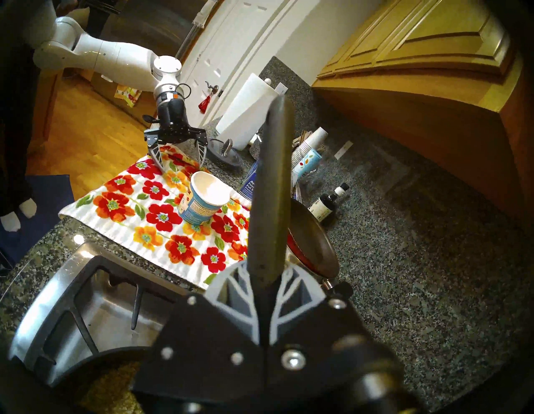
Operator: 20 centimetres: is the cup at 197,203 wider than that?
Robot: No.
Operator: What size is the cup at 197,203 along its longest edge? A rough figure will do. Don't use digits.
Robot: Twelve centimetres.
Operator: Estimate the distance that separates the stove at 101,304 and the cup at 197,203. A rough figure will do. Don't use digits.
Robot: Twenty-two centimetres.
